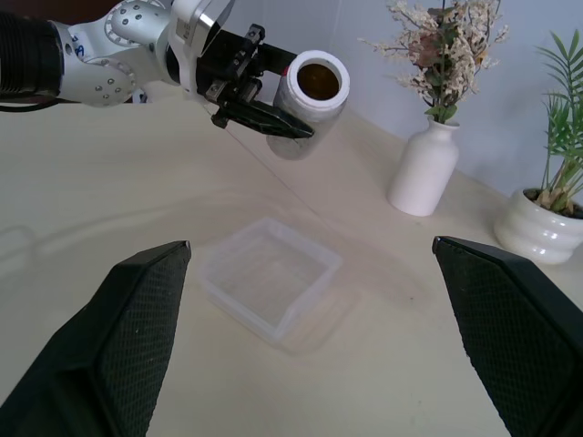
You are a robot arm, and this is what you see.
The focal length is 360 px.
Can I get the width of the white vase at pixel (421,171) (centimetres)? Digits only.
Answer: 7.6
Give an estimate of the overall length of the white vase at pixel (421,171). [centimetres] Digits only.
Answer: 14.0
